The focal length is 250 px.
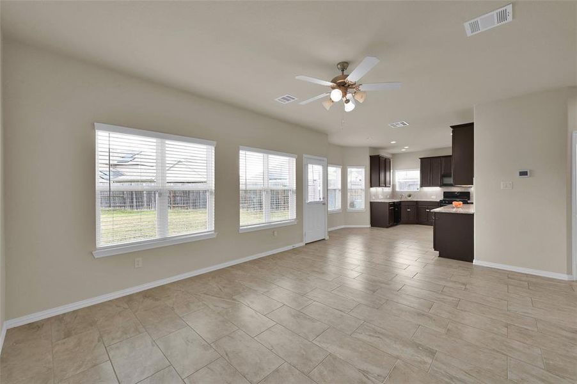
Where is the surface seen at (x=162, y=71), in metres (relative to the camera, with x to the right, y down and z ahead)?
(-1.59, -1.51, 3.12)

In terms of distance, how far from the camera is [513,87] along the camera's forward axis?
3.60 m

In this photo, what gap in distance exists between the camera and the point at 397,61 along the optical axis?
285cm

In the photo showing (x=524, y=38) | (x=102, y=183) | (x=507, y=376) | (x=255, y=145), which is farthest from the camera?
(x=255, y=145)

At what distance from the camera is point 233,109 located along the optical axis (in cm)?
438

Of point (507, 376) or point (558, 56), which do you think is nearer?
point (507, 376)

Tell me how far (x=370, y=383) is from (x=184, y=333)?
1.65m

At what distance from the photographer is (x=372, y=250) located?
5.39 m

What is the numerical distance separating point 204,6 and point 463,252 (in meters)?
5.37

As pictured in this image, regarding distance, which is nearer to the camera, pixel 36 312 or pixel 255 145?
pixel 36 312

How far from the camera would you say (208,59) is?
2834 millimetres

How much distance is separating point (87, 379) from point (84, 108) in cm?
272

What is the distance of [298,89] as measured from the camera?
12.0 ft

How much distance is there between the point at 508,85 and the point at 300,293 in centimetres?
410

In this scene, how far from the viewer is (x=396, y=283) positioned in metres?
3.51

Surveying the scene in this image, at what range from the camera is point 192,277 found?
377 cm

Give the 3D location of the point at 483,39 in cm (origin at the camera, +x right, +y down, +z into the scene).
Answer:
(192, -150, 244)

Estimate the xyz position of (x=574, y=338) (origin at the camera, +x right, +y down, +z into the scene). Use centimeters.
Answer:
(254, 130, 221)

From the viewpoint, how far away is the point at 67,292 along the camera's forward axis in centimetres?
275

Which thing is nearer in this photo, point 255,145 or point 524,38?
point 524,38

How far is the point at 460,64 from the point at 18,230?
5.15 m

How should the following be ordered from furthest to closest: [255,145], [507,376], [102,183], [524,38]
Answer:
[255,145] > [102,183] > [524,38] > [507,376]

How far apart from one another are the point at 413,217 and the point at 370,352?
855 centimetres
